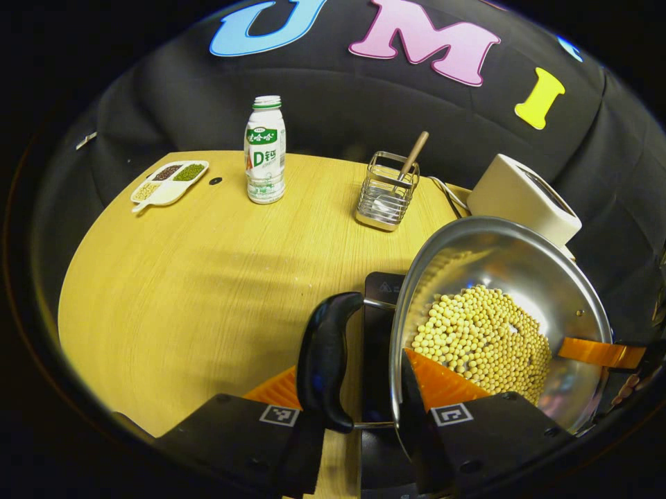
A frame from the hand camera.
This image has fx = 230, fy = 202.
So how far away from us is the point at (205, 261) in this picture?
(A) 27.2 centimetres
(B) 48.8 centimetres
(A) 27.2 centimetres
Judging from the image, how far is the point at (198, 267) from the point at (312, 367)?
(A) 53.6 centimetres
(B) 25.6 centimetres
(B) 25.6 centimetres
Estimate the camera's range to the point at (349, 199).
(A) 22.1 centimetres
(B) 12.0 centimetres
(C) 74.4 centimetres
(D) 40.5 centimetres
(D) 40.5 centimetres
I need the actual distance from the point at (205, 261) to the point at (430, 261), not the on-screen one.
(A) 27.8 centimetres
(B) 3.5 centimetres
(C) 7.0 centimetres
(D) 13.9 centimetres
(A) 27.8 centimetres
What's the distance to the point at (229, 161) from the camera position?
(A) 46.8 centimetres
(B) 96.3 centimetres
(A) 46.8 centimetres
Would you say the point at (495, 369) lies more than 9.4 centimetres from where the camera is?
(A) No
(B) Yes
(B) Yes
